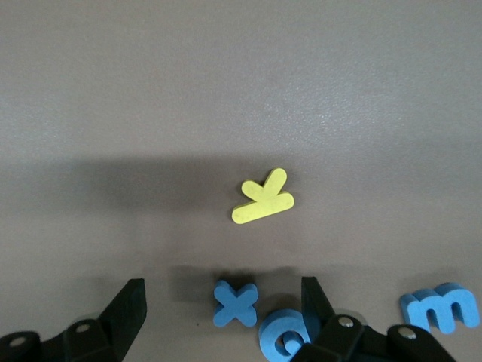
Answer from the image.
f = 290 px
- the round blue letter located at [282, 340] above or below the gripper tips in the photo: below
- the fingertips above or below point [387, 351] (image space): above
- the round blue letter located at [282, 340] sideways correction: right: 34 mm
